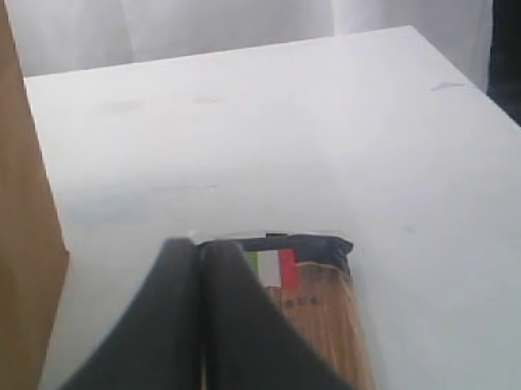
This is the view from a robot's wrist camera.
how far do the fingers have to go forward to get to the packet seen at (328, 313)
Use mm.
About 186 mm

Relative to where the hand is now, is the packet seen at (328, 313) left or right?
Right

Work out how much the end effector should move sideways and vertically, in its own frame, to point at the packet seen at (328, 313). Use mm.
Right: 68 mm; down: 142 mm

